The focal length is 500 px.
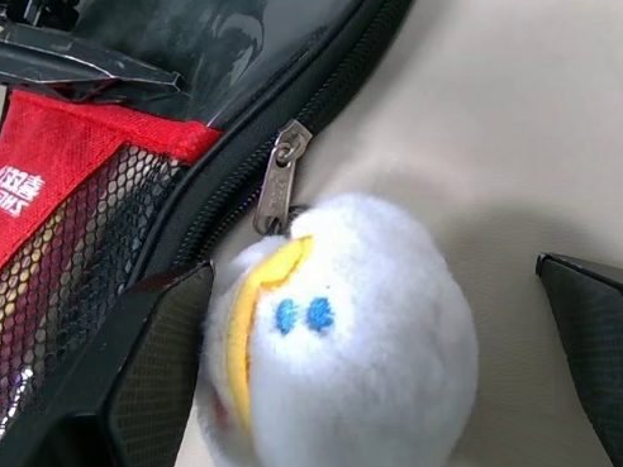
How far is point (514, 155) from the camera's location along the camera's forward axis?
4.65 inches

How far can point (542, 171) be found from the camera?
114 mm

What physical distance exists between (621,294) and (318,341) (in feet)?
0.15

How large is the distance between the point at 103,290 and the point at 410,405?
95mm

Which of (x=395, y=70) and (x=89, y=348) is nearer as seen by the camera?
(x=89, y=348)

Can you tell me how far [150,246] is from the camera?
0.422 feet

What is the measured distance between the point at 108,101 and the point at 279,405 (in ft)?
0.41

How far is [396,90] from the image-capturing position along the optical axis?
0.446 feet

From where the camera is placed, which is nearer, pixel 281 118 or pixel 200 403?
pixel 200 403

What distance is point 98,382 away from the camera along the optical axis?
62 mm

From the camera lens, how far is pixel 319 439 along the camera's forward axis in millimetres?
69

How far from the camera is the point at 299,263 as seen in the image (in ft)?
0.27

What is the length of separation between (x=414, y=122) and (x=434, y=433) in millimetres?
82

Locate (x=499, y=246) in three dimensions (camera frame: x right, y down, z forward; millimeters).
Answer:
(43, 3, 112)

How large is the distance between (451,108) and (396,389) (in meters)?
0.08

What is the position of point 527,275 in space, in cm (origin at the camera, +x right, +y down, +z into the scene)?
(4.7, 0.9, 10.8)

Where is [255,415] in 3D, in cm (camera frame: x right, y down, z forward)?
(-0.9, 2.8, 7.6)

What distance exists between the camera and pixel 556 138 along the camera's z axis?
11.6 centimetres

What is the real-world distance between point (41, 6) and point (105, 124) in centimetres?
6.4

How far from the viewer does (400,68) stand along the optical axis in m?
0.14

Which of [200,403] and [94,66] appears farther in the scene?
[94,66]
